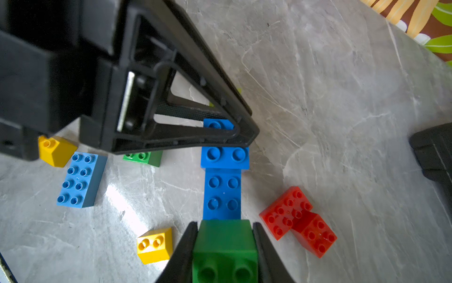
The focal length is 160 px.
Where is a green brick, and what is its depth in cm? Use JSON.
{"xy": [225, 251], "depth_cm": 7.5}
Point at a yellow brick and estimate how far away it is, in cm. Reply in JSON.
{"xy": [154, 243], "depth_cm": 18.1}
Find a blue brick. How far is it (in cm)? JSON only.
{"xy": [85, 171], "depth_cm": 20.6}
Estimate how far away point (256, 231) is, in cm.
8.4
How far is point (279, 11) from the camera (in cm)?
31.5
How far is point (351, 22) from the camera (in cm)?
31.9
